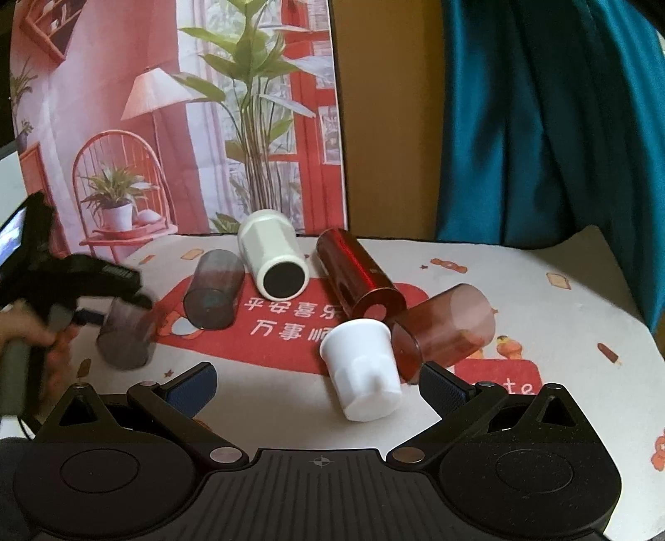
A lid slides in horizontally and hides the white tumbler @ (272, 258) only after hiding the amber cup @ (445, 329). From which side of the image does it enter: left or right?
right
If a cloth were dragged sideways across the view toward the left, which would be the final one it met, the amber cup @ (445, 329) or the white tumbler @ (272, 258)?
the white tumbler
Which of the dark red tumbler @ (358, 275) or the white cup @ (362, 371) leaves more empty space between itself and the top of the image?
the white cup
